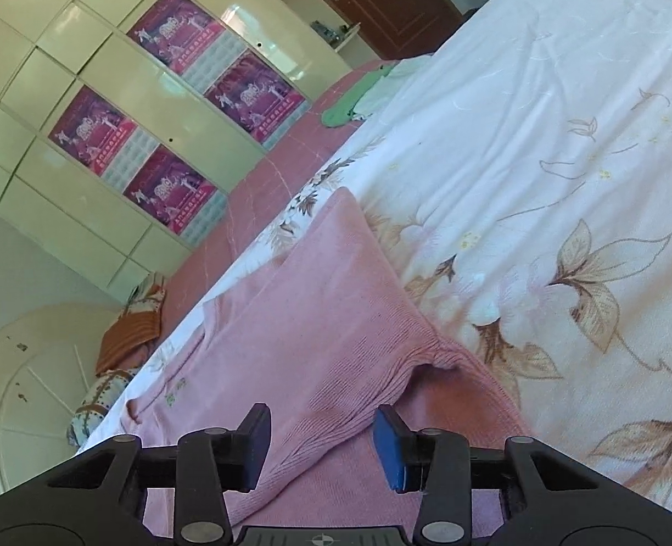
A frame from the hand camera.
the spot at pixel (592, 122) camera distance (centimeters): 20
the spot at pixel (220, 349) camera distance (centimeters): 35
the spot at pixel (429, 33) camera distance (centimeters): 275
